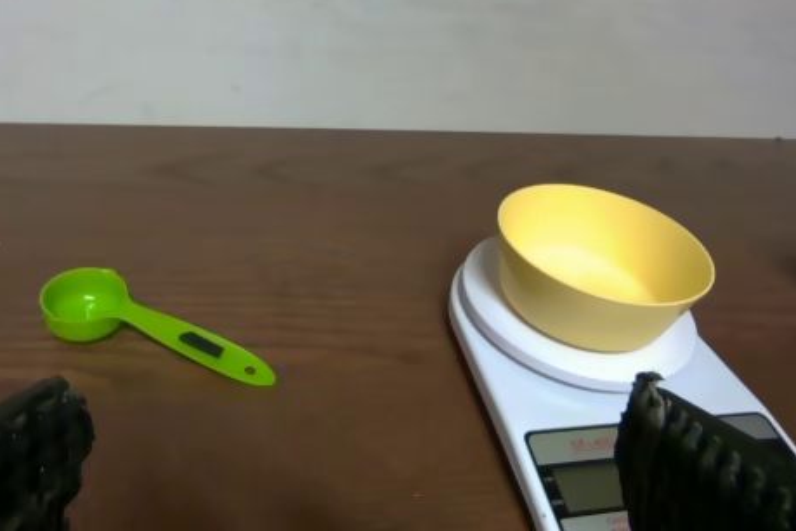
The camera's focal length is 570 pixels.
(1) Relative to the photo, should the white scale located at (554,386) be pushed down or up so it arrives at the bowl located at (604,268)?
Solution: up
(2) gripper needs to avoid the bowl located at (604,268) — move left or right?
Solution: left
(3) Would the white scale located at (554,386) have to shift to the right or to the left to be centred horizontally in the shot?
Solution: left
